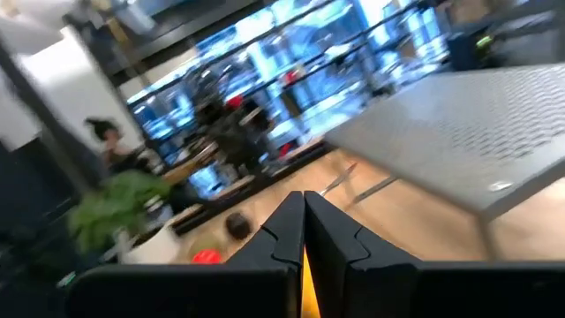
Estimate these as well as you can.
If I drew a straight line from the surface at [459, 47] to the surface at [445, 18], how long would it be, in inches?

The vector from the surface at [459, 47] to the surface at [445, 18] has a length of 20.5in.

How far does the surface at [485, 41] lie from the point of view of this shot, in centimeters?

Measured from the camera, the surface at [485, 41] is 294.8cm away.

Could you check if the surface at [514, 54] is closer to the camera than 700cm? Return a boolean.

True

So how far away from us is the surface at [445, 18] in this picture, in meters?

From where the picture was taken, the surface at [445, 18] is about 3.380m away.

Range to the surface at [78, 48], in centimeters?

Along the camera's viewing axis, the surface at [78, 48] is 304.6cm out.

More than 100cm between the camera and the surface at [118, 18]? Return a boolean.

True

